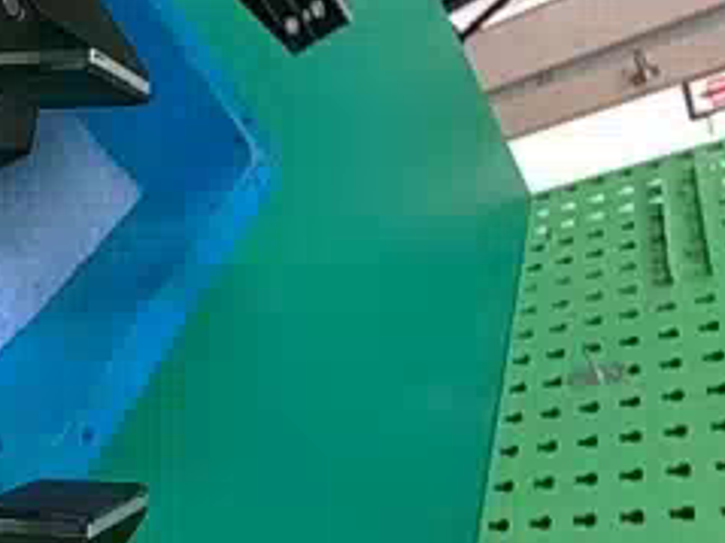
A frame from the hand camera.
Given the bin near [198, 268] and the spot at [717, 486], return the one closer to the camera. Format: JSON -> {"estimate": "bin near [198, 268]"}
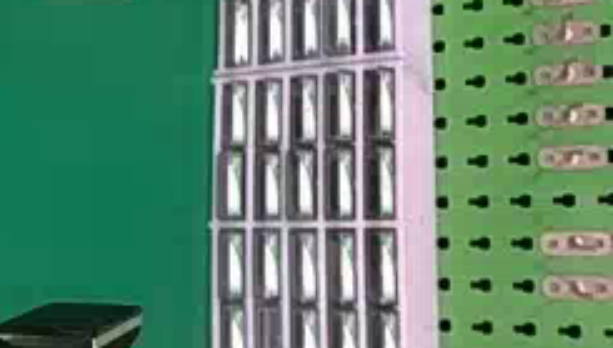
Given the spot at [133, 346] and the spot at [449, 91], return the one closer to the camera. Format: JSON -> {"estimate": "spot at [133, 346]"}
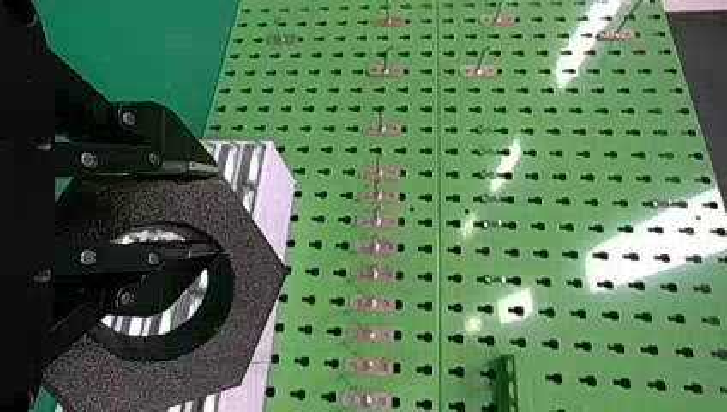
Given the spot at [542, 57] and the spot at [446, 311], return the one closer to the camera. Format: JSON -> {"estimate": "spot at [446, 311]"}
